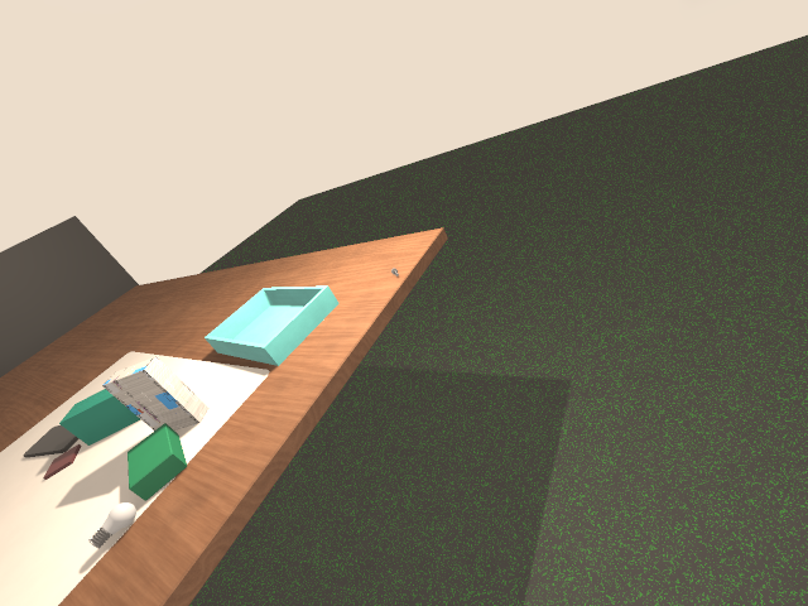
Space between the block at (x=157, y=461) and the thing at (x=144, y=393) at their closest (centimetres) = 1.3
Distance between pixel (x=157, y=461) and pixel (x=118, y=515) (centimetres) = 6.7
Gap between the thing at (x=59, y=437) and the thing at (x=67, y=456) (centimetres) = 1.5
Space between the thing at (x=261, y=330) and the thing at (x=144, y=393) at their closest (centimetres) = 10.5
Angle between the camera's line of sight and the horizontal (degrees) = 29
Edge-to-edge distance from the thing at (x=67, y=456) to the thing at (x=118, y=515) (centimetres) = 28.2
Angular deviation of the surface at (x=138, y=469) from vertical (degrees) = 90
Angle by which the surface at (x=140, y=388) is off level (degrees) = 90
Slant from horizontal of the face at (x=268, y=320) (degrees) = 0
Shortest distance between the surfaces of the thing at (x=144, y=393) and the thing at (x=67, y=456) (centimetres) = 19.7
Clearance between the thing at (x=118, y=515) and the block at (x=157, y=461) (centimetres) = 1.0
